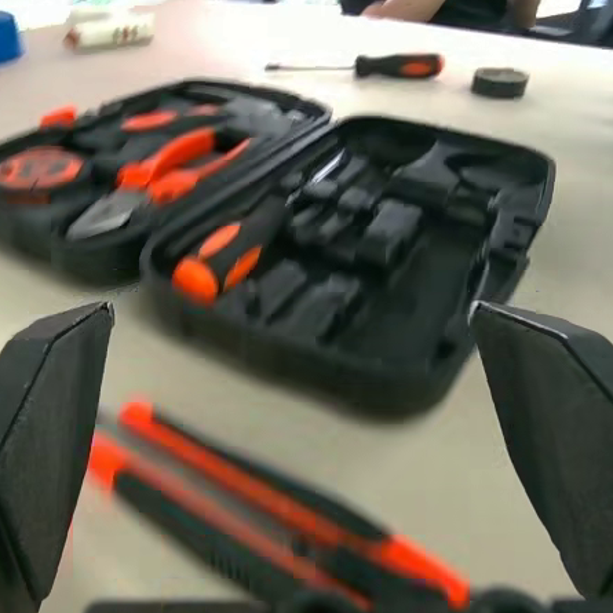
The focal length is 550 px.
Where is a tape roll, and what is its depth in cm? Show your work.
Location: (492, 81)
Opposite edges: (473, 83), (526, 83)
Size in the image = 526 − 473 = 53 px
Actual size ≈ 4.8 cm
Depth = focal length × actual size / size in the image = 550 × 4.8 / 53 = 49.8 cm
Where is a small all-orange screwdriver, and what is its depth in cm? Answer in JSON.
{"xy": [404, 65], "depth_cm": 55.2}
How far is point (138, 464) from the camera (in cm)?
17.2
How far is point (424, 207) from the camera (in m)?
0.300
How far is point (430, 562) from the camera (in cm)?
14.5
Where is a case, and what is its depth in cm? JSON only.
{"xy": [397, 222], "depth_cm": 26.6}
